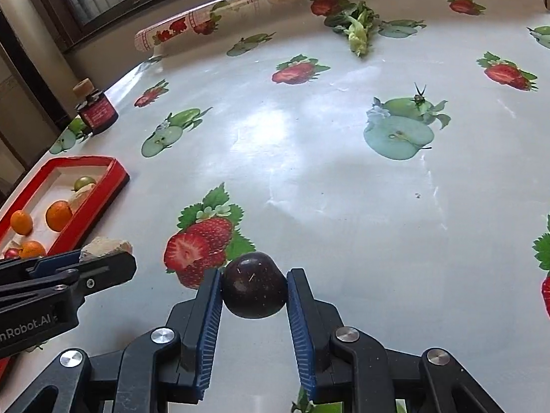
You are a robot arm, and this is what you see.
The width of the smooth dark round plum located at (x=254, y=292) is one inch.
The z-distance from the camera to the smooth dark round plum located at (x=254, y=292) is four inches.
